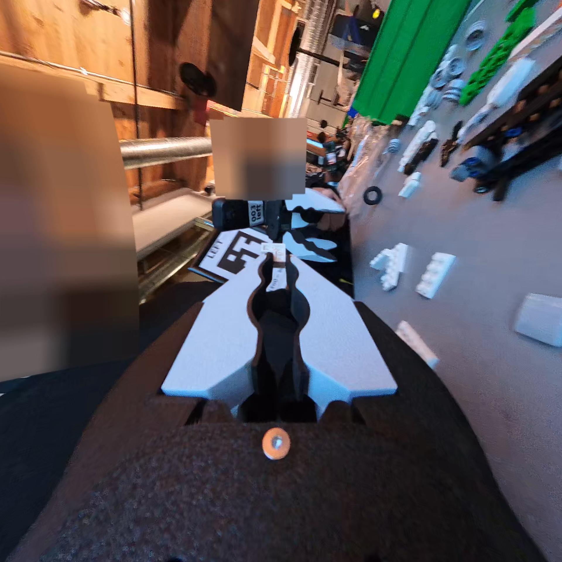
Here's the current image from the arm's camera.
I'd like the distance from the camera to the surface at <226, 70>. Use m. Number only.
3.374

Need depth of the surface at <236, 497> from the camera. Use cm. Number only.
4.2

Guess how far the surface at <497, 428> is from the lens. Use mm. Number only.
94

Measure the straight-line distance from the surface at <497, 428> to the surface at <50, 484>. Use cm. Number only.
30.9

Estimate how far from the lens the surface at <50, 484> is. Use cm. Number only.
19.1

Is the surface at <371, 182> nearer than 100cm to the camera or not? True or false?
true

